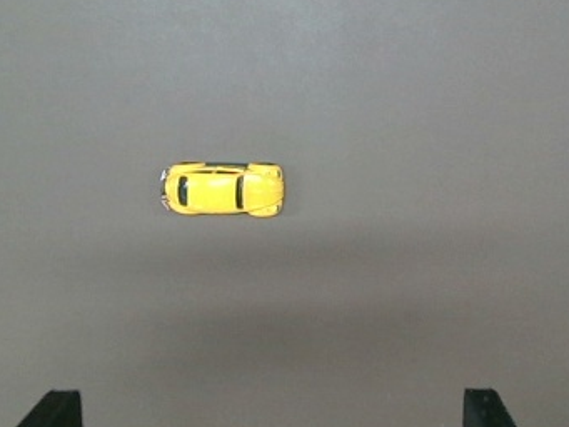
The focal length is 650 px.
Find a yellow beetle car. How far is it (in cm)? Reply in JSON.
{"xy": [197, 189], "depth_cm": 56.8}
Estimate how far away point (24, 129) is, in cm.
59.1
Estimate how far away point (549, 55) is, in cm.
60.3
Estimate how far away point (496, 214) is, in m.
0.614
